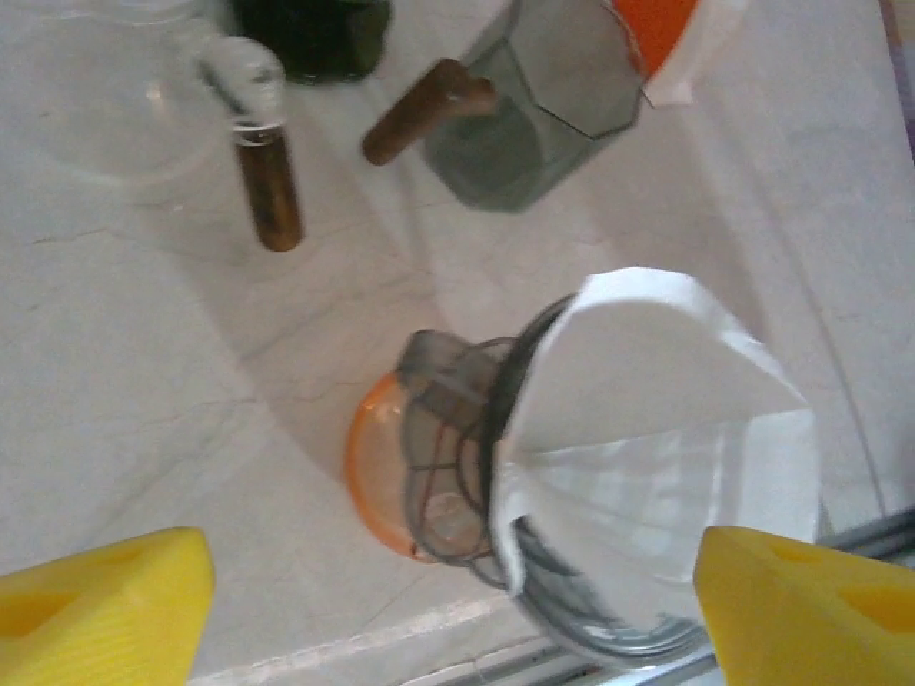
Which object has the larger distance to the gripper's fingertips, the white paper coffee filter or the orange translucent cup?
The orange translucent cup.
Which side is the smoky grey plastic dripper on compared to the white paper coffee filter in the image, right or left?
Left.
